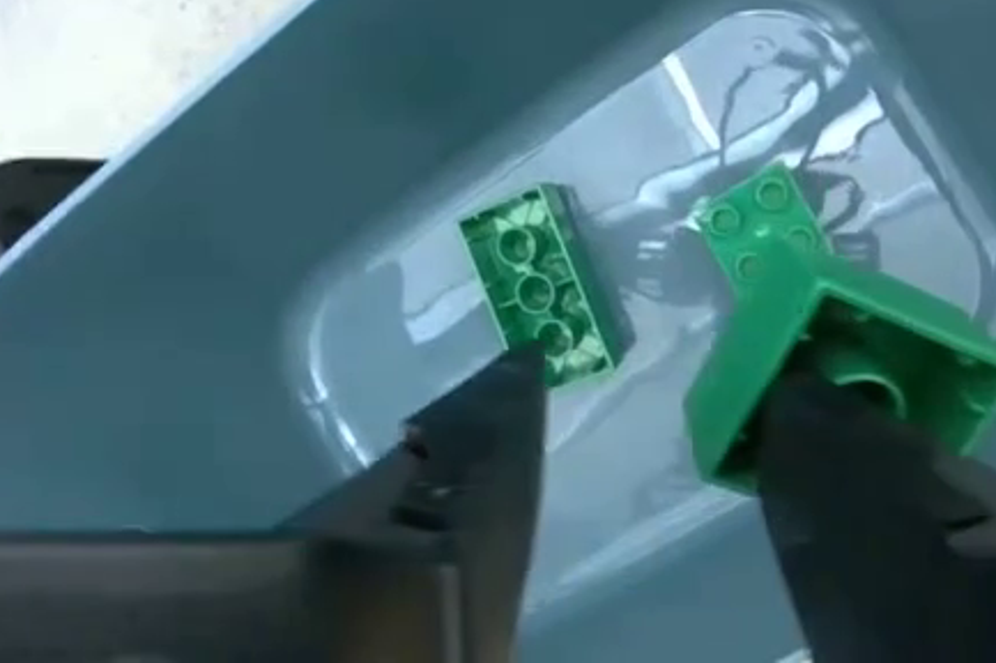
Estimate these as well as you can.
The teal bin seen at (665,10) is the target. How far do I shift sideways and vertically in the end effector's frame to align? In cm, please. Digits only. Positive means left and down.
-1.4, -4.8
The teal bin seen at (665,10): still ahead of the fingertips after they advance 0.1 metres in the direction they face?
Yes
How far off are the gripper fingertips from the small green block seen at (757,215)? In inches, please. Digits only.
5.2
